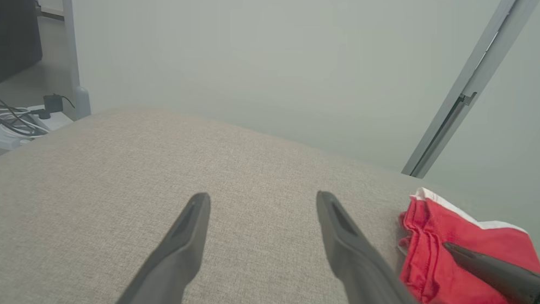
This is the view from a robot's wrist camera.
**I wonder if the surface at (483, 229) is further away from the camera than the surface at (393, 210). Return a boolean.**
false

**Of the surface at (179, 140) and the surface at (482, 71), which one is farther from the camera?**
the surface at (482, 71)

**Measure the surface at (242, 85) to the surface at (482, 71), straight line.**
0.594 metres

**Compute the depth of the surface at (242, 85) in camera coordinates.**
0.723 metres

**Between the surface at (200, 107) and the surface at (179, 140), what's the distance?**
0.403 metres

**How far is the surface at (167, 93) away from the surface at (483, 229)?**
0.743 metres

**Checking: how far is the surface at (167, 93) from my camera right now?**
0.757 metres

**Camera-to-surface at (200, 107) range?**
0.762 metres

